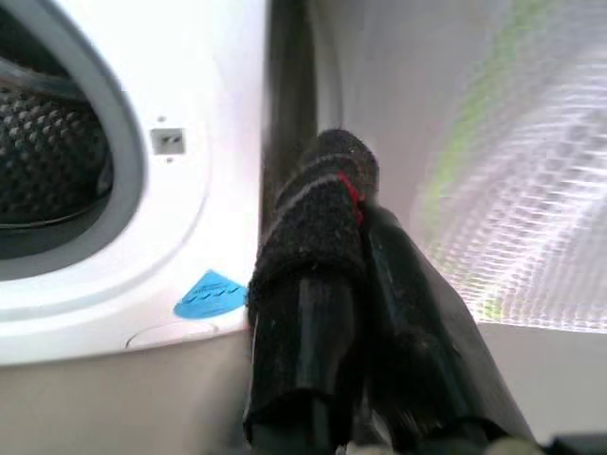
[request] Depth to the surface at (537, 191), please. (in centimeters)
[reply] That's 19.9 cm.
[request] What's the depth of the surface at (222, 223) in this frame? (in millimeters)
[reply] 341 mm.
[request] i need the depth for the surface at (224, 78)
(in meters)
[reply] Close to 0.262 m.
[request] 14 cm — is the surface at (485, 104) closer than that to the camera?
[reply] No.
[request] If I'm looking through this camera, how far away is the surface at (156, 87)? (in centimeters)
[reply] About 26.1 cm.
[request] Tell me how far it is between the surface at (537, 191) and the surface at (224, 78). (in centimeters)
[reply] Estimated: 20.4 cm.
